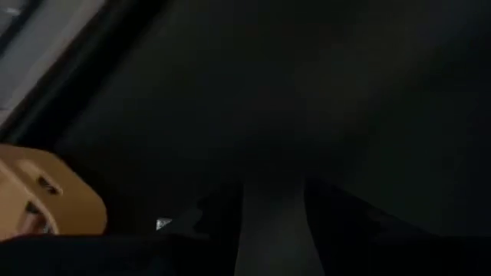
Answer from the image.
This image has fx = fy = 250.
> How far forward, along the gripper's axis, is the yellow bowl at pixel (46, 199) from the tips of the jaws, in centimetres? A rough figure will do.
Around 2 cm forward.
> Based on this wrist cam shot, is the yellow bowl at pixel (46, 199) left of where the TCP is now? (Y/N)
Y
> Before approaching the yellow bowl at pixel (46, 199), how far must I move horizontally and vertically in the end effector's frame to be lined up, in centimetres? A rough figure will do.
You'd move 12 cm left and 2 cm down.
